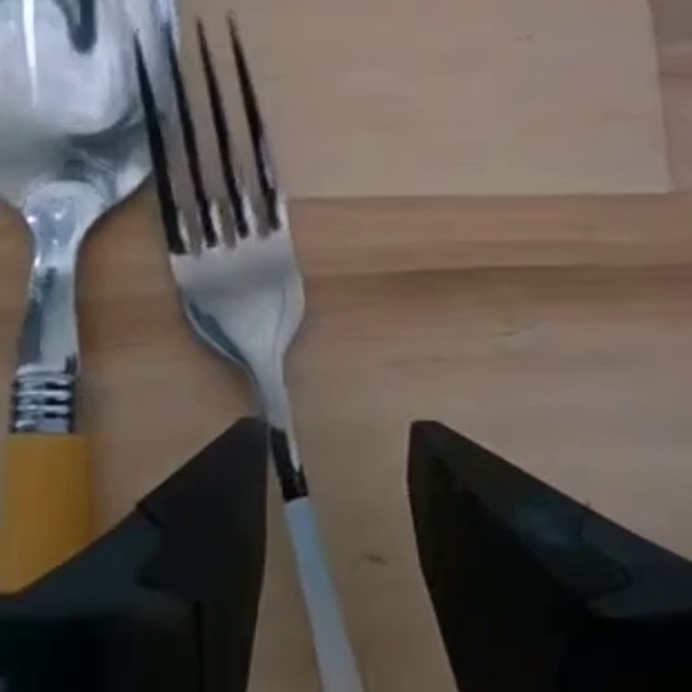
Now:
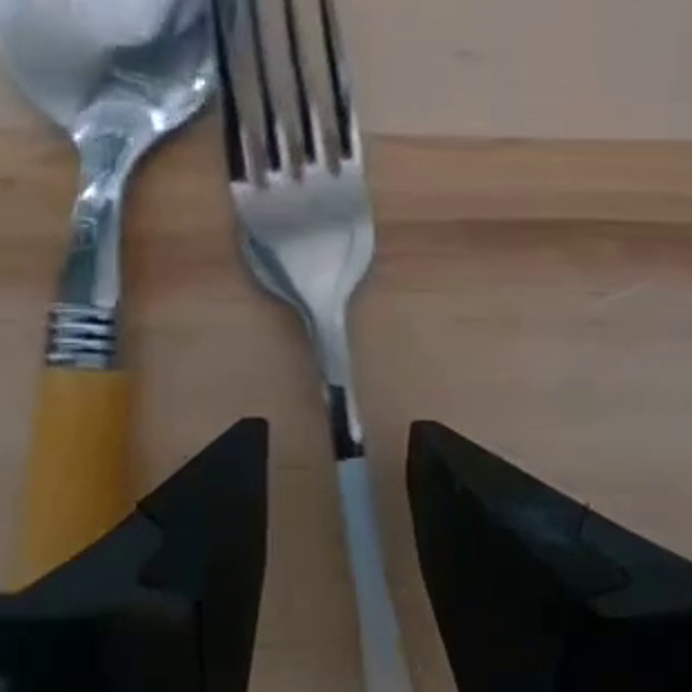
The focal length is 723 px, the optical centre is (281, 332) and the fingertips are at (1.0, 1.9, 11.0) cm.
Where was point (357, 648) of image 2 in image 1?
[315, 673]
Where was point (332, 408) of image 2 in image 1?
[276, 452]
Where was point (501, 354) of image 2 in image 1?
[426, 392]
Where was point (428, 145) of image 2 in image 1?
[347, 208]
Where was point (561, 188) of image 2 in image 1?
[467, 240]
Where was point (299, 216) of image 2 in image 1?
[234, 281]
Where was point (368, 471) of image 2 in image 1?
[313, 508]
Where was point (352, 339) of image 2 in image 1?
[291, 388]
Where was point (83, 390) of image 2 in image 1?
[45, 454]
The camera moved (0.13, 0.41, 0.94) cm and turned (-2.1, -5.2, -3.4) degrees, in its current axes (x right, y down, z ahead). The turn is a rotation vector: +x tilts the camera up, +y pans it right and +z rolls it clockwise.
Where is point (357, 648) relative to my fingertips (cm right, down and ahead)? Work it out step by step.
In image 1: (315, 673)
Lens distortion: small
Corrected for the turn = (315, 673) rotated by (2.1, 5.2, 3.4) degrees = (361, 647)
Parallax in x = 361 - 357 = 4 px, too small to triangulate
Estimated depth ~ 10.4 cm
Right of the camera = (x - centre x) * depth / focal length = (357 - 281) * 10.4 / 723 = 1.1 cm
Down from the camera = (y - centre y) * depth / focal length = (648 - 332) * 10.4 / 723 = 4.5 cm
Offset = (right, down, depth) - fingertips = (1.1, 4.5, 10.4) - (1.0, 1.9, 11.0) = (0.1, 2.6, -0.6) cm
Would the fingertips close on that exact spot? no
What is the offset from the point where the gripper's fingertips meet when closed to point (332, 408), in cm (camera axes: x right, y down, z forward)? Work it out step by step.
In image 1: (276, 452)
Lens distortion: small
Corrected for the turn = (276, 452) rotated by (2.1, 5.2, 3.4) degrees = (335, 427)
Parallax in y = 427 - 408 = 19 px
Pixels from centre = 427 - 332 = 95 px
Depth = (focal length * move down - pixels from centre * move ahead) / parallax = (723 * 0.41 - 95 * 0.94) / 19 = (296.43 - 89.3) / 19 = 207.13 / 19 = 10.9 cm
Right of the camera = (x - centre x) * depth / focal length = (332 - 281) * 10.9 / 723 = 0.8 cm
Down from the camera = (y - centre y) * depth / focal length = (408 - 332) * 10.9 / 723 = 1.1 cm
Offset = (right, down, depth) - fingertips = (0.8, 1.1, 10.9) - (1.0, 1.9, 11.0) = (-0.2, -0.8, -0.1) cm
Would the fingertips close on that exact spot? yes
